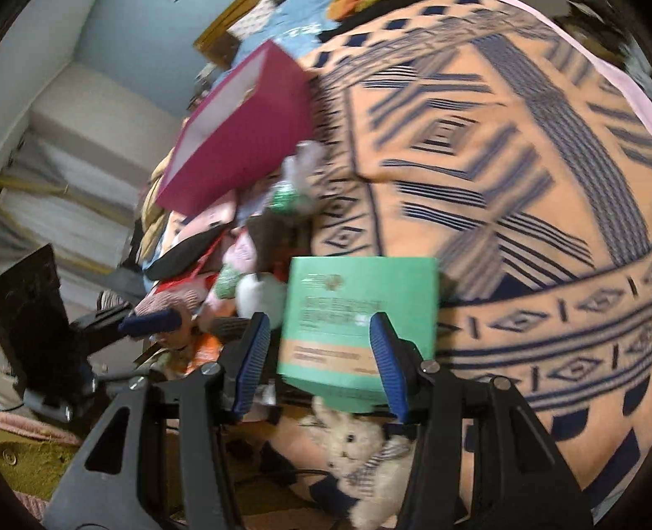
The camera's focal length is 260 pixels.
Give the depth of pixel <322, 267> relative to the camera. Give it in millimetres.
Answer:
Approx. 187 millimetres.
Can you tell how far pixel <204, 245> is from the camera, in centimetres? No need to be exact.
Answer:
Approx. 31 centimetres.
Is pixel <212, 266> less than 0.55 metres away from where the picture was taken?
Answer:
Yes.
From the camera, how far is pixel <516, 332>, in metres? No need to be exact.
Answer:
Approx. 0.13 metres.
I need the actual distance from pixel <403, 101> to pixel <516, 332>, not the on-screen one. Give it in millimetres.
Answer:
Approx. 253 millimetres.
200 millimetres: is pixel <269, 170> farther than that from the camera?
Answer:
Yes.
